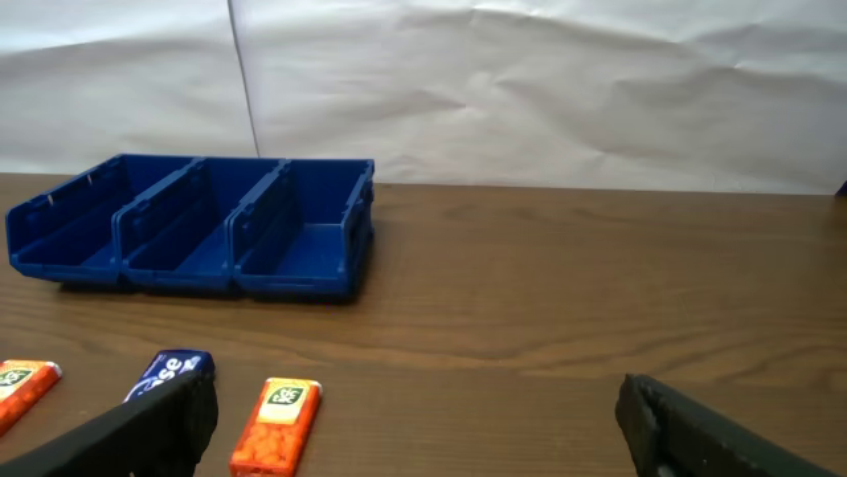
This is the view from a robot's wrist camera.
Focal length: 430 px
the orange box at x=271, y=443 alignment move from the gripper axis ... left 0.089 m, then down 0.148 m
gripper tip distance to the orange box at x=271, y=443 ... 0.195 m
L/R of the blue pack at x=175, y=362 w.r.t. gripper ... left
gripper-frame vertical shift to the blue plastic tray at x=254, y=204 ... down 0.075 m
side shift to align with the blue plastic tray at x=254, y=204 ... left 0.150 m
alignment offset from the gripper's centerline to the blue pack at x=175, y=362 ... left 0.173 m, then down 0.140 m
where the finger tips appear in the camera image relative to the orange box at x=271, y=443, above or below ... above
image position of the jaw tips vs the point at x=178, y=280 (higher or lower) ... lower
